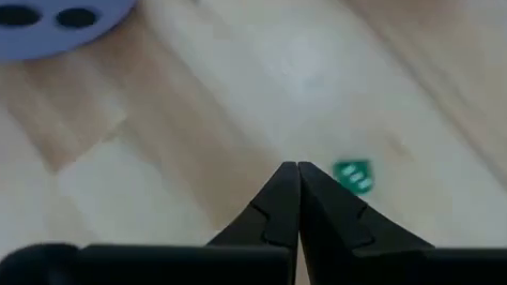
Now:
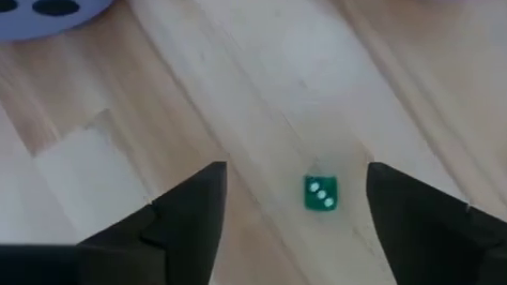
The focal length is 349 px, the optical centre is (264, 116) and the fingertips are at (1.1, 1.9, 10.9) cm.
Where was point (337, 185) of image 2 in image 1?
[372, 167]
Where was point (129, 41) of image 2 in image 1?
[148, 51]
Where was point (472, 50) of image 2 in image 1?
[476, 30]
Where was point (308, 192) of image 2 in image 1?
[342, 177]
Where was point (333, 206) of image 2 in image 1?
[369, 186]
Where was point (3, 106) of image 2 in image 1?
[20, 126]
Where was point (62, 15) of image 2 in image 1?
[82, 27]
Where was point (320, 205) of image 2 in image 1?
[355, 187]
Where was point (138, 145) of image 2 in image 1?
[165, 152]
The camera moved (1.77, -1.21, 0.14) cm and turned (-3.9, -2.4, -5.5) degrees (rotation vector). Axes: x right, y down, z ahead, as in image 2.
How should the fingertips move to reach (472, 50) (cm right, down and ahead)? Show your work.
In image 1: (476, 30)
Lens distortion: small
With the camera's turn undone = (476, 30) rotated by (3.9, 2.4, 5.5) degrees = (509, 24)
Parallax in x = 509 - 472 = 37 px
Pixels from centre = 509 - 264 = 245 px
Depth = (focal length * move right - pixels from centre * move ahead) / parallax = (349 * 1.77 - 245 * 0.14) / 37 = (617.73 - 34.3) / 37 = 583.43 / 37 = 15.8 cm
Right of the camera = (x - centre x) * depth / focal length = (472 - 264) * 15.8 / 349 = 9.4 cm
Down from the camera = (y - centre y) * depth / focal length = (50 - 116) * 15.8 / 349 = -3.0 cm
Offset = (right, down, depth) - fingertips = (9.4, -3.0, 15.8) - (1.1, 1.9, 10.9) = (8.3, -4.9, 4.9) cm
If I closed now, would that point be between the fingertips? no
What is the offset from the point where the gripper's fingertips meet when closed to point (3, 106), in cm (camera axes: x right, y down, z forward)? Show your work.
In image 1: (20, 126)
Lens distortion: small
With the camera's turn undone = (20, 126) rotated by (3.9, 2.4, 5.5) degrees = (42, 80)
Parallax in x = 42 - 3 = 39 px
Pixels from centre = 42 - 264 = -222 px
Depth = (focal length * move right - pixels from centre * move ahead) / parallax = (349 * 1.77 - (-222) * 0.14) / 39 = (617.73 - (-31.08)) / 39 = 648.81 / 39 = 16.6 cm
Right of the camera: about -12.6 cm
Down from the camera: about -0.5 cm
Offset = (right, down, depth) - fingertips = (-12.6, -0.5, 16.6) - (1.1, 1.9, 10.9) = (-13.7, -2.4, 5.7) cm
If I closed now, would that point be between the fingertips? no
